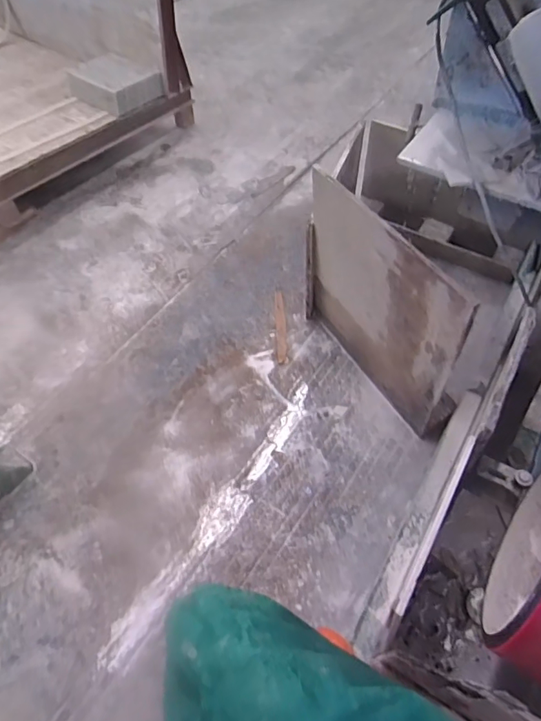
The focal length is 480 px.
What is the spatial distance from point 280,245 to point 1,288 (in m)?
1.02

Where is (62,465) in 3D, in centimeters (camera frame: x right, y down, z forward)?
(-58.7, 29.5, 140.9)

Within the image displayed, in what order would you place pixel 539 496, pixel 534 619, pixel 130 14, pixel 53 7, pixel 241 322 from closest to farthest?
pixel 534 619 → pixel 539 496 → pixel 241 322 → pixel 130 14 → pixel 53 7

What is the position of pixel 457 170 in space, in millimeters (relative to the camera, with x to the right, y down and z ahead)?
(378, -384, 943)

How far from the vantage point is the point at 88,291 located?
172.6cm

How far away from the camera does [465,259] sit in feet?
5.40

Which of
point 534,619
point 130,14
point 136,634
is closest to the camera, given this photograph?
point 534,619

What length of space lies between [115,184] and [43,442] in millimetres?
1147

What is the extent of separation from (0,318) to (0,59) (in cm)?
133.4

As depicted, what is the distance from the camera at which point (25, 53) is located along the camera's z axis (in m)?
2.23

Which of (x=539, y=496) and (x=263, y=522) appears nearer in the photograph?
(x=539, y=496)

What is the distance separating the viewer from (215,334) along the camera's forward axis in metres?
1.63

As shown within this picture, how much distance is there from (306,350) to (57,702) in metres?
1.08

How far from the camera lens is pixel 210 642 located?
2.073 ft

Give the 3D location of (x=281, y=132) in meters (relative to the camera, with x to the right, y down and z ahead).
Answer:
(0.052, -1.088, 2.255)

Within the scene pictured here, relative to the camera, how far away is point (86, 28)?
2010 mm

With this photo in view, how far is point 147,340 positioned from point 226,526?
2.194 ft

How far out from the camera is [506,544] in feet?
2.46

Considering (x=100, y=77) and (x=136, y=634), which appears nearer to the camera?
(x=136, y=634)

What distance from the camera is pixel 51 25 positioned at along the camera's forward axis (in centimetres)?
212.4

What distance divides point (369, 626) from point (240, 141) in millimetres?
2015

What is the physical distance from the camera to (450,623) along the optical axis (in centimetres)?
112.0

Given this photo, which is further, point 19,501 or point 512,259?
point 512,259
